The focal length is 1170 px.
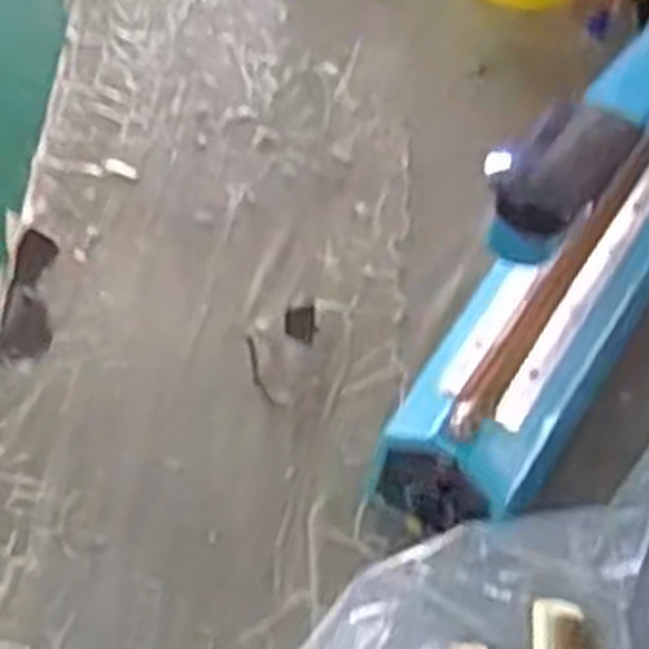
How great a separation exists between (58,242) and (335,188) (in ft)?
0.569

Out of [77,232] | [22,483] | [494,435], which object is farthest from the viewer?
[77,232]

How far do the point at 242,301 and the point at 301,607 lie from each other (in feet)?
0.599

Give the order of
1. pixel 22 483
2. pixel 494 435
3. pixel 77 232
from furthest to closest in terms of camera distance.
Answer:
1. pixel 77 232
2. pixel 22 483
3. pixel 494 435

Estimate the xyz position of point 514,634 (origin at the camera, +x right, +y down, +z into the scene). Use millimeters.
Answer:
(92, 150, 579)

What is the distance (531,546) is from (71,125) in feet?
1.283

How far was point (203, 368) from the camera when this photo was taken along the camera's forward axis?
0.663 m

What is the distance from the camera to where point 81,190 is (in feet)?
2.392

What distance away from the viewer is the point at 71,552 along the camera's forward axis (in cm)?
61.4

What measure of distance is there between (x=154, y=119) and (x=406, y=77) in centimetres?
16.9

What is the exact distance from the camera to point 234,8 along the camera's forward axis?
2.640ft

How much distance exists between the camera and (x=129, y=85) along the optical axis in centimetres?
77.3

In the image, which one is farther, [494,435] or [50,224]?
[50,224]

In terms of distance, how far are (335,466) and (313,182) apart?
0.627 feet

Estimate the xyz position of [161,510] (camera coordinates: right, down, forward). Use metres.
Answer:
(-0.086, 0.097, 0.624)

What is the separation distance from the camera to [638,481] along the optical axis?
23.32 inches

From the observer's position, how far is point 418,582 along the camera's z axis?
0.578 m

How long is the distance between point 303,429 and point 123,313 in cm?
13.0

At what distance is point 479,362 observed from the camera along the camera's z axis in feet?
1.903

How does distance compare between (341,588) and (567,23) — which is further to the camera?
(567,23)

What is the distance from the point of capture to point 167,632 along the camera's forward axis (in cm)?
59.3

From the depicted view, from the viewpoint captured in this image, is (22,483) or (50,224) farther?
(50,224)

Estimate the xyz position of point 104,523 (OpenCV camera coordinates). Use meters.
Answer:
(-0.115, 0.104, 0.620)
